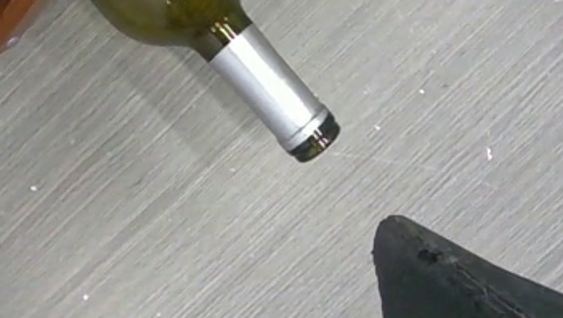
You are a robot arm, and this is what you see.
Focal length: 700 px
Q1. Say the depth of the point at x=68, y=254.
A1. 0.407 meters

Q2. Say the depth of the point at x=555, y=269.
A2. 0.462 meters

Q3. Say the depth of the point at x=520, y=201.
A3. 0.453 meters

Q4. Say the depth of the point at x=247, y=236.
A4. 0.425 meters

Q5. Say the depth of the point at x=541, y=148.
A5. 0.451 meters

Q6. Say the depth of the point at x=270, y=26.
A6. 0.414 meters

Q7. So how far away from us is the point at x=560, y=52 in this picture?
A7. 0.447 meters

